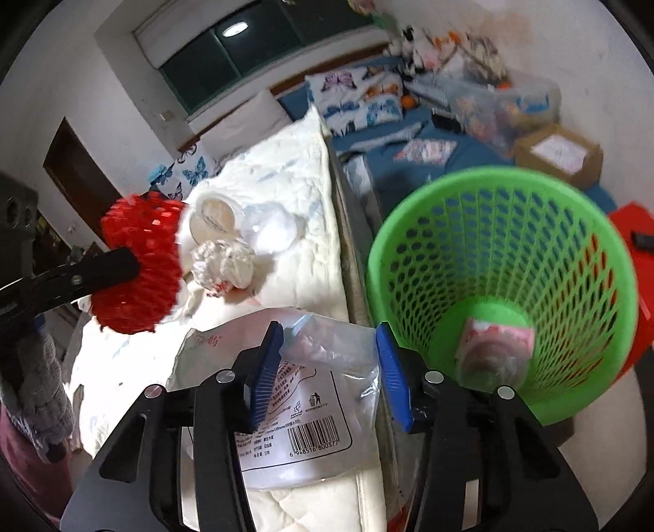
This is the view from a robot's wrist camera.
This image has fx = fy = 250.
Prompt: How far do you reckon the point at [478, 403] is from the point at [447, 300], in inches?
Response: Measured point to point, the point at [478, 403] and the point at [447, 300] are 13.3 in apart.

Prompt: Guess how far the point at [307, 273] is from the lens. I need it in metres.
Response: The range from the camera to the point at [307, 273] is 0.209 m.

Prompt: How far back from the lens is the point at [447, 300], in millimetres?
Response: The point at [447, 300] lies at roughly 369 mm from the camera.

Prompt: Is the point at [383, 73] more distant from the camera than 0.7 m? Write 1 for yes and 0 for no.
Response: 1

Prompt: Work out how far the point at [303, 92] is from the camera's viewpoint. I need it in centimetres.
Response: The point at [303, 92] sits 132.2 cm from the camera.

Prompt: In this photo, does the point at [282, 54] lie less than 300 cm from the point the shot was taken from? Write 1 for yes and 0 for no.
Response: 1

